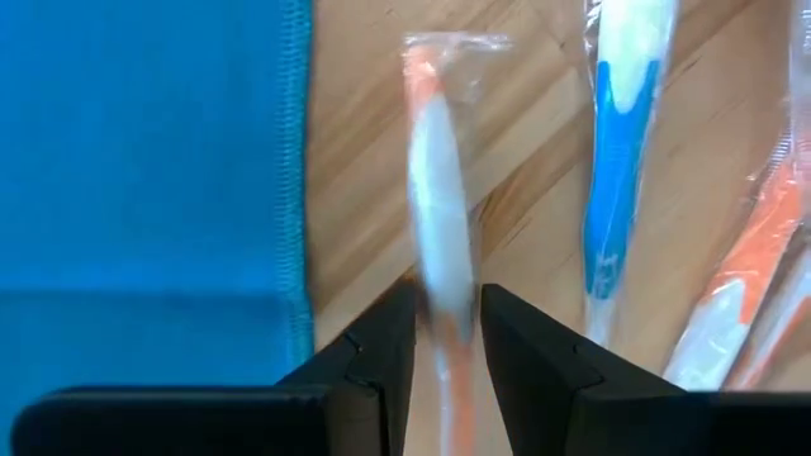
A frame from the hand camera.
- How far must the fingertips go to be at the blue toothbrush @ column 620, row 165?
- 0.055m
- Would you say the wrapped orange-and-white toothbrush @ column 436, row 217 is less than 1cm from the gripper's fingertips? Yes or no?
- no
